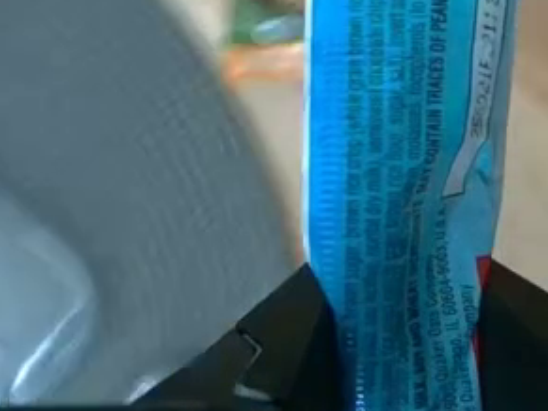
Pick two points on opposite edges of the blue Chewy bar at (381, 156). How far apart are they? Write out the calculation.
Actual span ≈ 2.8 cm
Edges: (306, 156), (502, 158)
Span in the image = √((502 − 306)² + (158 − 156)²) = 196 px
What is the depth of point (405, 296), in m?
0.084
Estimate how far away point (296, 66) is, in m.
0.176
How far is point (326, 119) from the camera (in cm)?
8.1
